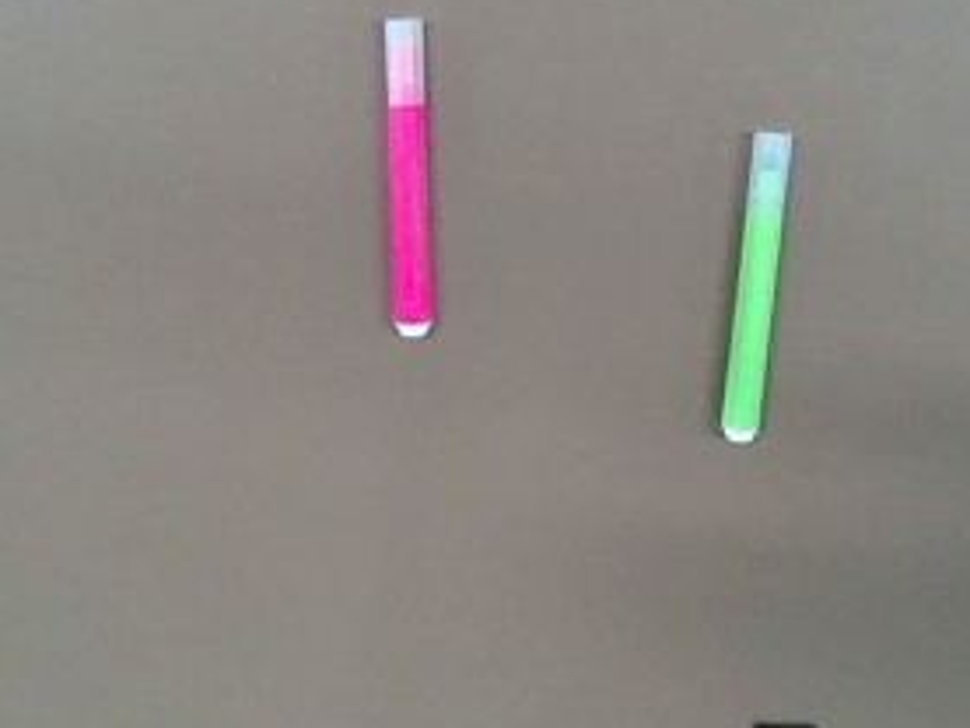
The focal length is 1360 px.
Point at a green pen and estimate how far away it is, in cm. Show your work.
Pixel: (768, 155)
Endpoints: (739, 443), (774, 133)
Span in the image = sqrt((774 - 739)**2 + (443 - 133)**2) = 312 px
Actual span ~ 13.1 cm
Distance = focal length * actual span / span in the image = 1360 * 13.1 / 312 = 57.1 cm
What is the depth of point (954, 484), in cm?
58.6
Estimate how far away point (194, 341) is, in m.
0.581
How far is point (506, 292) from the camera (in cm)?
57.5
